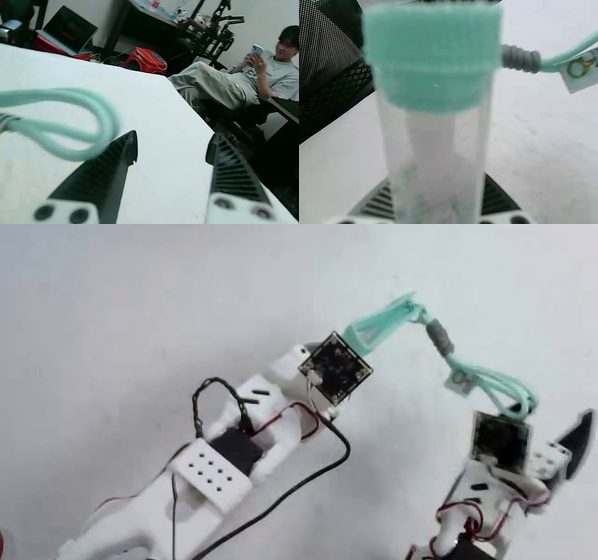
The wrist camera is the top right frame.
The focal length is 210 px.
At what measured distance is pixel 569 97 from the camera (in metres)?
0.250

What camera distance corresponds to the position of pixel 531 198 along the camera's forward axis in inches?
7.66

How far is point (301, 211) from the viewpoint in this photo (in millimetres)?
242

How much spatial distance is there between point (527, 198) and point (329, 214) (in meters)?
0.210

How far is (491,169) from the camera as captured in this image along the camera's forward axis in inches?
8.65

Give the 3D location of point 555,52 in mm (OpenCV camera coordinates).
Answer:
(150, -85, 299)

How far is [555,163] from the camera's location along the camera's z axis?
20.8 centimetres

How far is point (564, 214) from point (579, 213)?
13mm

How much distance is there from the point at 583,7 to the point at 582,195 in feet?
1.019

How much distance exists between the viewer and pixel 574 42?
302 mm

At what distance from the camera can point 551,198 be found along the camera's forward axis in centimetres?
19.1

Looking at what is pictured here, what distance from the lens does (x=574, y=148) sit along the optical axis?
21.3 cm

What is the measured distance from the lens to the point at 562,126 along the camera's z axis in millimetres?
230

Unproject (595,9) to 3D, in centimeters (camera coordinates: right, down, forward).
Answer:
(23.5, -16.5, 33.6)

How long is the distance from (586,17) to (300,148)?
471 mm

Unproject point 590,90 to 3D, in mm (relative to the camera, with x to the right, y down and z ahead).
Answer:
(167, -26, 249)
